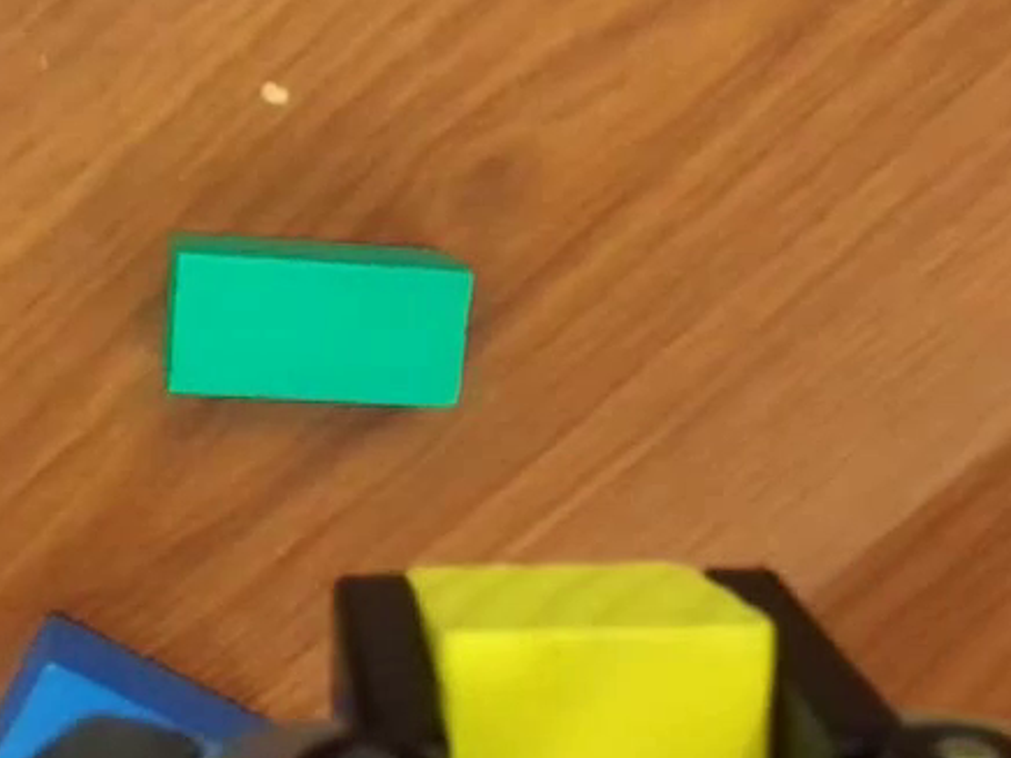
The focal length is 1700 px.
Question: How big is the green block at pixel (311, 318) along its longest side in inches? Leave out the unit.
Answer: 2.3

Question: Measure the width of the green block at pixel (311, 318) from the image. Report lengths in inches. Leave out the unit.
Answer: 1.2

Question: whats closer to the camera the yellow block at pixel (601, 661) or the green block at pixel (311, 318)
Answer: yellow block

